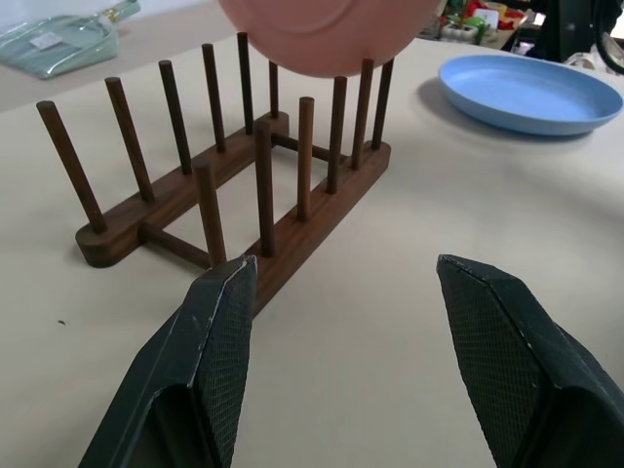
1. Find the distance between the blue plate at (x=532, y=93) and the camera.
462 millimeters
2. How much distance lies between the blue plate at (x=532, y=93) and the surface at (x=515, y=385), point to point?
499 millimeters
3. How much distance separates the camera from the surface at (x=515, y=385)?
67 millimeters
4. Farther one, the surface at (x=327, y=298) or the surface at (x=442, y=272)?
the surface at (x=327, y=298)
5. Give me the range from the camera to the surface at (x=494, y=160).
344 millimeters
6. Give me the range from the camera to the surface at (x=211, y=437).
64 millimeters
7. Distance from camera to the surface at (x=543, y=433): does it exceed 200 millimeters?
no
